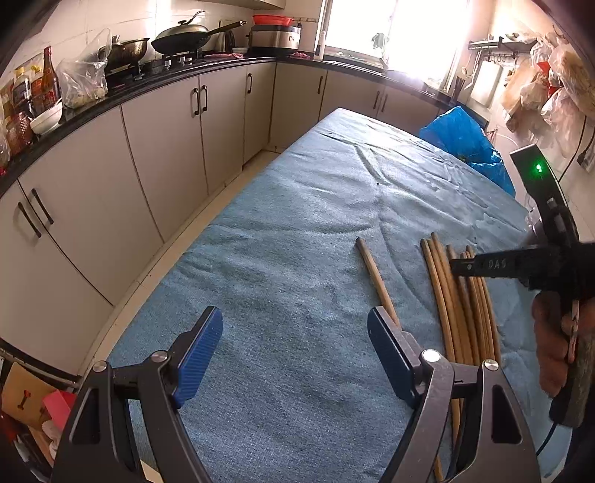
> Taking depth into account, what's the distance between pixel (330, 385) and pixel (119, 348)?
roughly 15.4 centimetres
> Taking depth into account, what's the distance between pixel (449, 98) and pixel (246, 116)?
roughly 159.6 centimetres
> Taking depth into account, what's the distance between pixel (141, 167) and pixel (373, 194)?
roughly 80.4 centimetres
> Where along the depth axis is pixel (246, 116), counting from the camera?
roughly 119.1 centimetres
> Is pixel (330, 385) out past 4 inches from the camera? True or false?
true
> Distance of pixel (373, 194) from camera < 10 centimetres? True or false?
false
